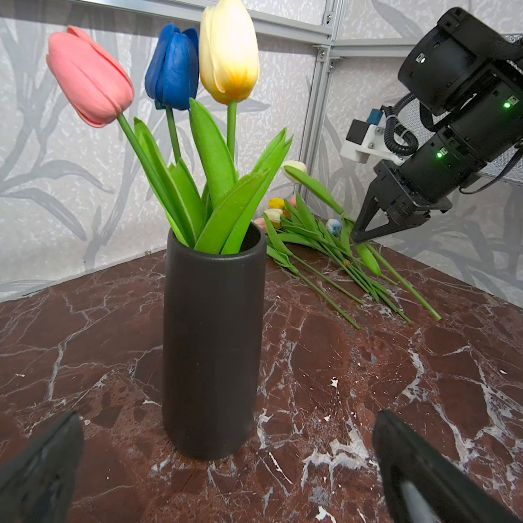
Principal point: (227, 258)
Locate the leaf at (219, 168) in 3D relative to the camera. Output x, y, z in cm, where the axes are x forward, y left, z up.

19.4, 0.6, 5.7

What is the vector from the point where the gripper's fingertips close together to the black vase? Camera axes: x forward, y left, z up. Unit: cm.

10.1, 0.9, 3.6

